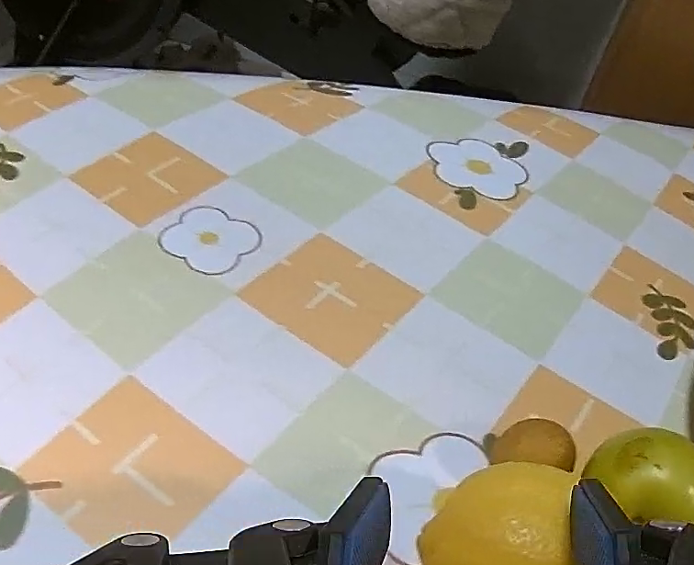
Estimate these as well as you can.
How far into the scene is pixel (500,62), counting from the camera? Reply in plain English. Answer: The estimated depth of pixel (500,62) from the camera is 112.2 cm.
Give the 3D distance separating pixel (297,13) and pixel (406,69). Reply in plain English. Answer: The real-world distance between pixel (297,13) and pixel (406,69) is approximately 28.9 cm.
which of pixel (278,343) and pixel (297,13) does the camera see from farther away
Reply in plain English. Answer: Looking at pixel (278,343) and pixel (297,13), the one further back is pixel (297,13).
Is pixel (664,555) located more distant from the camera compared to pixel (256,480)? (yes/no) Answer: no
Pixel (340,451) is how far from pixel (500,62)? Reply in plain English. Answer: Measured in 3D, the distance from pixel (500,62) to pixel (340,451) is 102.9 cm.
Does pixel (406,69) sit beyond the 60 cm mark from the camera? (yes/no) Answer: yes
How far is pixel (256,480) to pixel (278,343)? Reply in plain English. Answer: The real-world distance between pixel (256,480) and pixel (278,343) is approximately 5.8 cm.
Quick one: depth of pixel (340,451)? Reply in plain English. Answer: From the viewpoint of this photo, pixel (340,451) is 22.6 cm away.
